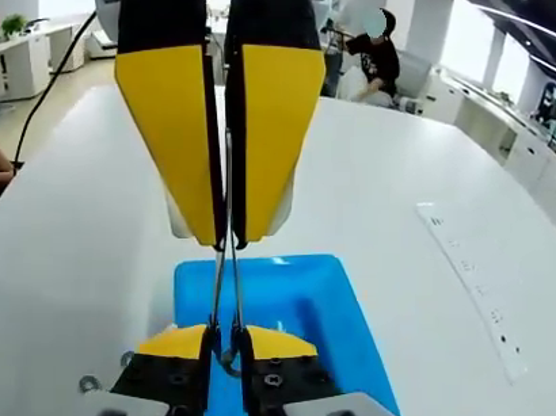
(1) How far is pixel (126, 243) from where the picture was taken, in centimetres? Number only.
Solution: 24.3
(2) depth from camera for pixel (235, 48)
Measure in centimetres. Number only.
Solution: 5.9
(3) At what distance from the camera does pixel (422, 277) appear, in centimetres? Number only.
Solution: 29.2
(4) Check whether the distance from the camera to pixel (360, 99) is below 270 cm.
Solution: yes
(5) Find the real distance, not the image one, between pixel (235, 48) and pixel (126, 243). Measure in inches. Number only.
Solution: 9.4
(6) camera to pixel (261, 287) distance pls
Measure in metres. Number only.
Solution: 0.215
